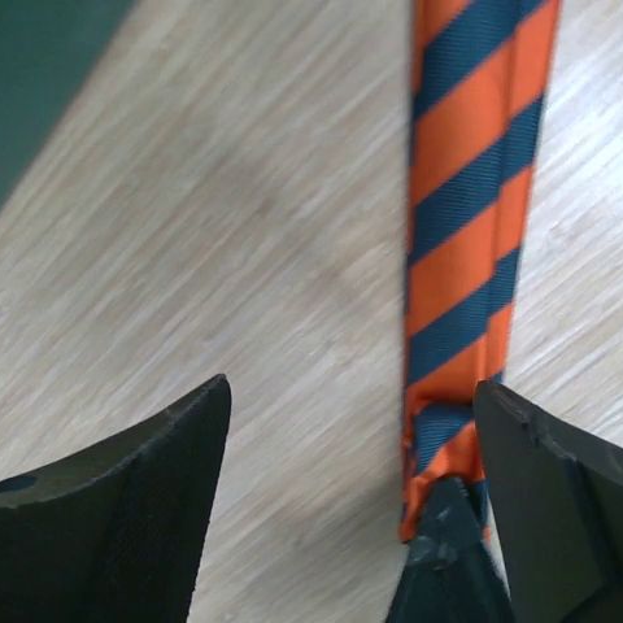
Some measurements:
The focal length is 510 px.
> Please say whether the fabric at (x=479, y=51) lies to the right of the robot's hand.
yep
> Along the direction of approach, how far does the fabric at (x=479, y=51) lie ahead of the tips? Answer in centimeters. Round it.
Something like 10 cm.
